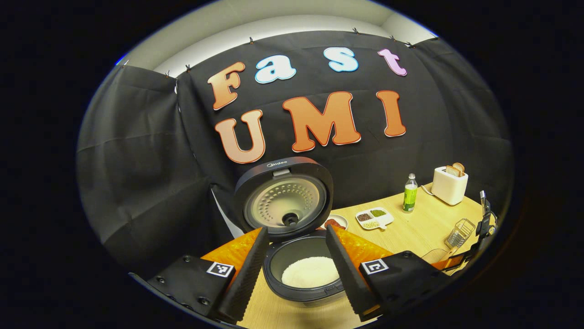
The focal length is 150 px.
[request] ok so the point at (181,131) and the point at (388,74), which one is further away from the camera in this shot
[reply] the point at (181,131)
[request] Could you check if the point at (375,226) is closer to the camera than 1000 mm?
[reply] yes
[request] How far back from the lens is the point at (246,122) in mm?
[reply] 772 mm
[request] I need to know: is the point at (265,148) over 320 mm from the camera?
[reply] yes
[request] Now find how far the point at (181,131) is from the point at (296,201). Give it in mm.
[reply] 966 mm
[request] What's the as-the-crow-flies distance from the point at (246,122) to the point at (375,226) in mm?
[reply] 879 mm
